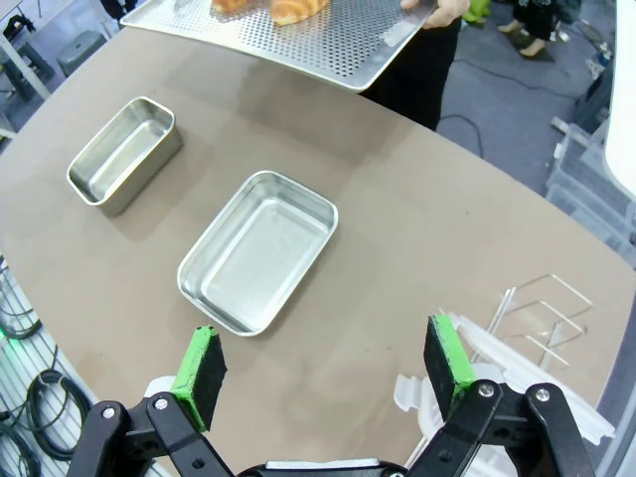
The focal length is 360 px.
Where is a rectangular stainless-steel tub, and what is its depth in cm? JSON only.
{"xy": [241, 270], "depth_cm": 45.2}
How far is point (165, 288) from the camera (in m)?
0.450
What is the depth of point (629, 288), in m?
0.398
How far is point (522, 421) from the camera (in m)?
0.080
